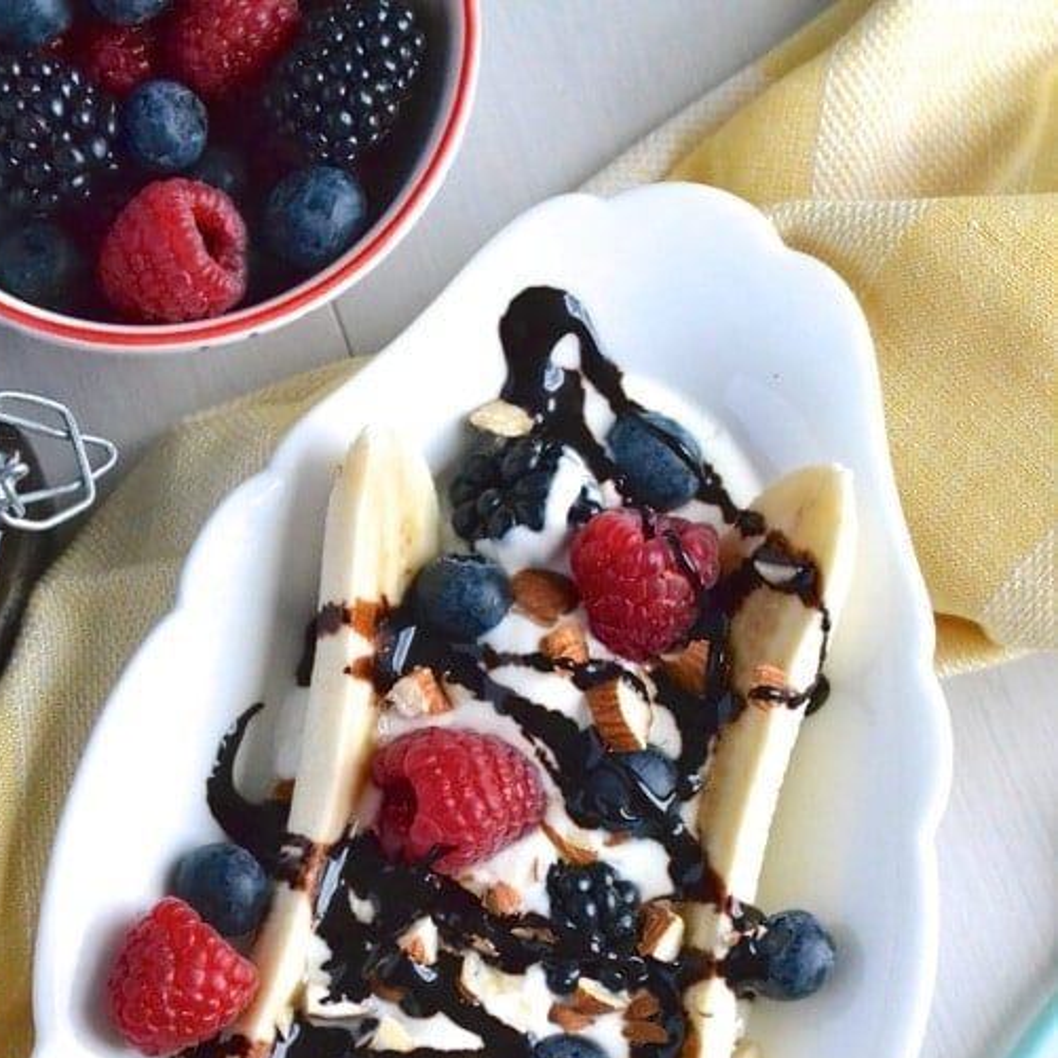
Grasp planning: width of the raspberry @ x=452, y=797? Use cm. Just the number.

2.2

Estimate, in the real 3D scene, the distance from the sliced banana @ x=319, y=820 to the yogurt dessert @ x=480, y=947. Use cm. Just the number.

3.2

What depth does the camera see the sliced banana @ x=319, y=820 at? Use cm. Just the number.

42.9

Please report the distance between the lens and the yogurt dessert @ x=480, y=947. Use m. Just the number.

0.430

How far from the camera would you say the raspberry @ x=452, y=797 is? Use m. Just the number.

0.416

